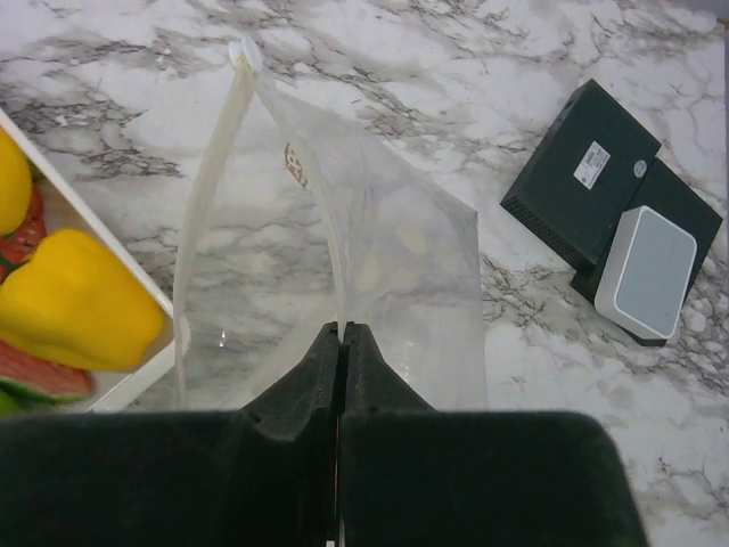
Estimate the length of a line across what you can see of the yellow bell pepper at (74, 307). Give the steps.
Physical span: about 8.0 cm
Edges: (20, 269), (142, 356)
Span in the image = sqrt((142 - 20)^2 + (356 - 269)^2) = 150 px
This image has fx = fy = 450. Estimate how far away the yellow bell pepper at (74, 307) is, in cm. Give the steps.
Distance = focal length * physical span / span in the image = 450 * 8.0 / 150 = 24.0 cm
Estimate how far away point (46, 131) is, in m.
0.32
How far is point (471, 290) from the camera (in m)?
0.39
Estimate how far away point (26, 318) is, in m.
0.23
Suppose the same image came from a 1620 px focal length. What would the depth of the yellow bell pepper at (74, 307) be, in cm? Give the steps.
Distance = focal length * physical span / span in the image = 1620 * 8.0 / 150 = 86.4 cm
